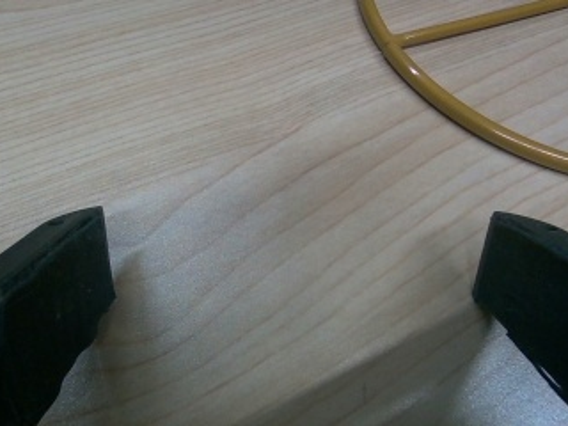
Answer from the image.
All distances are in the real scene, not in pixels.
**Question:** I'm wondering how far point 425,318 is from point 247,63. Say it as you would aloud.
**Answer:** Ten centimetres

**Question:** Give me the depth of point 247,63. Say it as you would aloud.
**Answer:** Thirteen centimetres

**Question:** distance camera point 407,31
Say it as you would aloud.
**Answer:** Fourteen centimetres

